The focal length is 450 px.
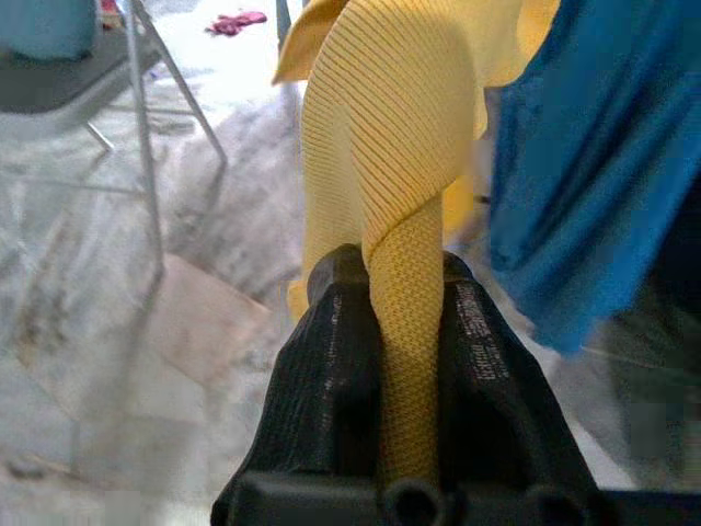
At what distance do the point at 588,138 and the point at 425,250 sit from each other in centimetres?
45.6

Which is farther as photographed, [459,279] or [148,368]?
[148,368]

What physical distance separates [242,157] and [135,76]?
427mm

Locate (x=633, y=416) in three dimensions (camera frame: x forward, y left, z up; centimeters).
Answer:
(82.0, -52.3, -29.3)

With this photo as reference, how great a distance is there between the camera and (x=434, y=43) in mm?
69

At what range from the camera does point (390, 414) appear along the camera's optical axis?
6.4cm

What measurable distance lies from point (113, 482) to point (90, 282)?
457 millimetres

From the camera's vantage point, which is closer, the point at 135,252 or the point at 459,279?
the point at 459,279

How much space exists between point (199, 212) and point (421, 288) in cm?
115.7

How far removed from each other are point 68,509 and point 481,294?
93.4 centimetres

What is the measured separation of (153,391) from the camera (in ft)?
2.79

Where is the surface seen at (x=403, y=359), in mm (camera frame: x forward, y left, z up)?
(65, -8, -15)

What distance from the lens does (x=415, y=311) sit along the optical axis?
0.07 m

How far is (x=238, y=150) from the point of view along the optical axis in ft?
4.26

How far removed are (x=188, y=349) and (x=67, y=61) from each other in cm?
61.4

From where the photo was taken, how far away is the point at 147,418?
82.4cm

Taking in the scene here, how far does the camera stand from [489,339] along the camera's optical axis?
62mm

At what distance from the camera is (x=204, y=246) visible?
42.10 inches

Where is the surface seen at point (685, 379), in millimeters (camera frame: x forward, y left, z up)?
(843, -634, -230)

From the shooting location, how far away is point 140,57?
878mm

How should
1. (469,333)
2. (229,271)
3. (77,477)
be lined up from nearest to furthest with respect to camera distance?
(469,333)
(77,477)
(229,271)

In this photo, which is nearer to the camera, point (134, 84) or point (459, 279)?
point (459, 279)

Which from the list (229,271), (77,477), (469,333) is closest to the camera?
(469,333)
